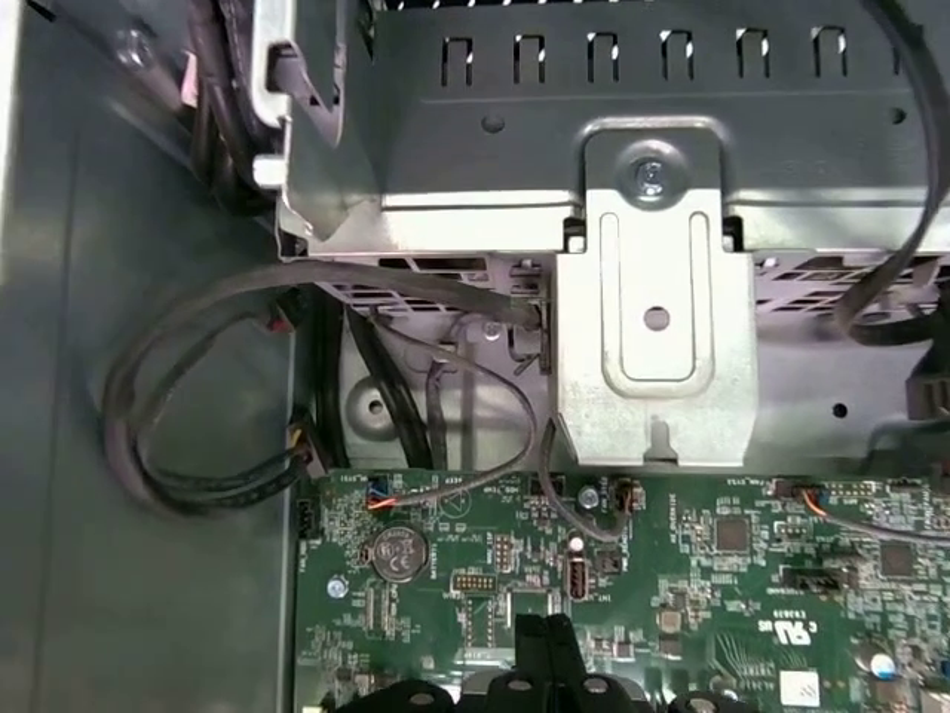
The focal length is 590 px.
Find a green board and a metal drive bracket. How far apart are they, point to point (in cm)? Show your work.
Green board: pixel (731, 593), depth ≈ 21.7 cm
Metal drive bracket: pixel (655, 303), depth ≈ 14.0 cm
Difference across the image ≈ 11.3 cm
Depth difference = 21.7 - 14.0 = 7.7 cm
Total distance = √(difference across the image² + depth difference²) = √(11.3² + 7.7²) = 13.7 cm
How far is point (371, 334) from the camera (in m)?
0.237
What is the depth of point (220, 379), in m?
0.182
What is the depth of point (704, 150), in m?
0.141
